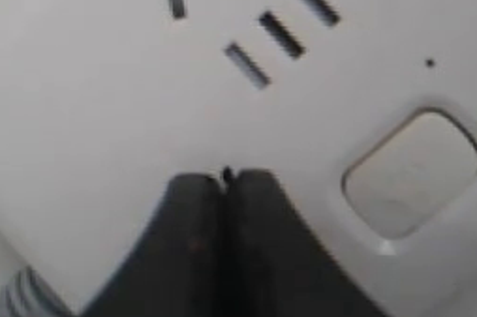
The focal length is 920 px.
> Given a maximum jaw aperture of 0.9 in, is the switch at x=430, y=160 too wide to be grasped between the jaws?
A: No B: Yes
A
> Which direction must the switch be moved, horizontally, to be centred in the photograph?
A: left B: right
A
